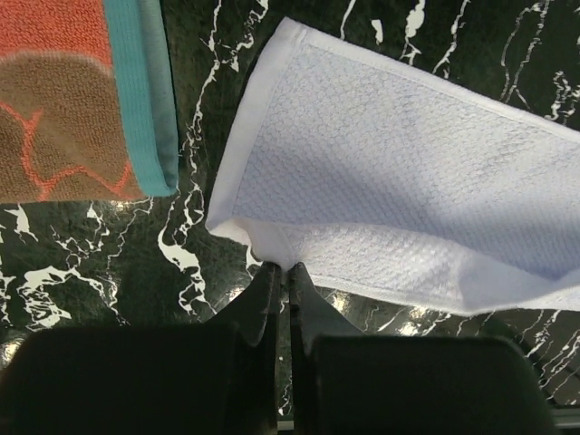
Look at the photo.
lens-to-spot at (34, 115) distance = 15.4 centimetres.
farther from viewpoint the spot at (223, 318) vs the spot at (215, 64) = The spot at (215, 64).
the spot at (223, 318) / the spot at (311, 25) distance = 14.7 centimetres.
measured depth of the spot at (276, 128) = 19.1 centimetres.
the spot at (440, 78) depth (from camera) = 19.4 centimetres.
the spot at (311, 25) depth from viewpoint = 16.9 centimetres.
